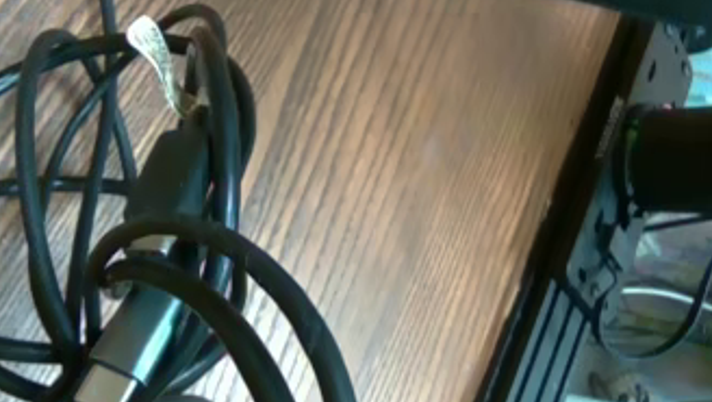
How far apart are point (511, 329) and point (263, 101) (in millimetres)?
210

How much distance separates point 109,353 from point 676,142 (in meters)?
0.358

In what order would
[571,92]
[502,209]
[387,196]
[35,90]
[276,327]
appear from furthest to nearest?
1. [571,92]
2. [502,209]
3. [387,196]
4. [276,327]
5. [35,90]

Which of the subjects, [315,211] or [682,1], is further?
[315,211]

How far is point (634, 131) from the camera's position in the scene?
418mm

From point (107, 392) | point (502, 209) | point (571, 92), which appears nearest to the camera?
point (107, 392)

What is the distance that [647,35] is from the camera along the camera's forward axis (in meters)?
0.460

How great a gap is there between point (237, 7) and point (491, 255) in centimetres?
19.7

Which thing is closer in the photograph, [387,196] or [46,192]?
[46,192]

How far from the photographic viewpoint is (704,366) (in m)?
1.423

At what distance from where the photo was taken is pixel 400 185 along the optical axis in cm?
33.5

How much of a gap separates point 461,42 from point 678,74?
8.17 inches

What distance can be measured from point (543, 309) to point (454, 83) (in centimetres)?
13.8

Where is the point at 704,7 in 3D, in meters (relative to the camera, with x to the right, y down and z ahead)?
(0.071, -0.039, 0.149)

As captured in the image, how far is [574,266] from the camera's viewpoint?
1.320 ft

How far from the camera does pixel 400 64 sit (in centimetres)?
33.2

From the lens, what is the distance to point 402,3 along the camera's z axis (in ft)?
1.087

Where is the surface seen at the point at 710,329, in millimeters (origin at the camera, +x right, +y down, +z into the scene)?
(668, 242, 1318)

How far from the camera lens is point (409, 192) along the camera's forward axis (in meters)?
0.340

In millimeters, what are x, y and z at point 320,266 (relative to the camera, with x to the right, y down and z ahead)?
(-15, 28, 300)

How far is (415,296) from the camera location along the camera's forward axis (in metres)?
0.346

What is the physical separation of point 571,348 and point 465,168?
0.455 feet

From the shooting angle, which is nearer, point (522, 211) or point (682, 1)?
point (682, 1)
